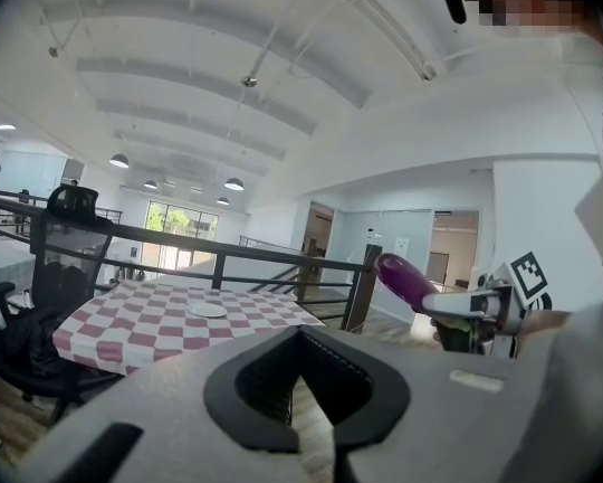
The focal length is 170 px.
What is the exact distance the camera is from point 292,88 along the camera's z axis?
245.5 cm

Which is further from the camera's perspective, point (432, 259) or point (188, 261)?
point (188, 261)

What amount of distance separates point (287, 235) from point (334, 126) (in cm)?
267.6

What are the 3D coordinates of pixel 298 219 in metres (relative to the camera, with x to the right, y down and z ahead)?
(-0.067, -0.550, 4.231)

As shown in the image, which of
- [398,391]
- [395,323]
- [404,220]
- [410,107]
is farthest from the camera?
[404,220]

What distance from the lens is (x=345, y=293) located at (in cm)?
445.4

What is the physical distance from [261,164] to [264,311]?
552.8 cm

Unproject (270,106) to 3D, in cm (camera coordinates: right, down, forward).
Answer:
(-61.4, -282.4, 298.6)

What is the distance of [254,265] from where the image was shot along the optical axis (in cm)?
263.3

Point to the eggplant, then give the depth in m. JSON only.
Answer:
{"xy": [407, 277], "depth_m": 0.199}

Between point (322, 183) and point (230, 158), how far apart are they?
383.0 centimetres

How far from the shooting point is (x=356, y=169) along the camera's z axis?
2.335 meters

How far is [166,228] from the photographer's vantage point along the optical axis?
5124mm

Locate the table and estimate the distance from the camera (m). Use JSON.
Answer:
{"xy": [144, 321], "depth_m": 0.428}

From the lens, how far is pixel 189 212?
5484mm

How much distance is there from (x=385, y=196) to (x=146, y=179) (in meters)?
7.791

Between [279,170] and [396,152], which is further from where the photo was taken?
[279,170]

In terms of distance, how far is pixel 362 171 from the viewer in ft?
7.356

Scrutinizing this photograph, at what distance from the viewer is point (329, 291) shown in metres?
4.655
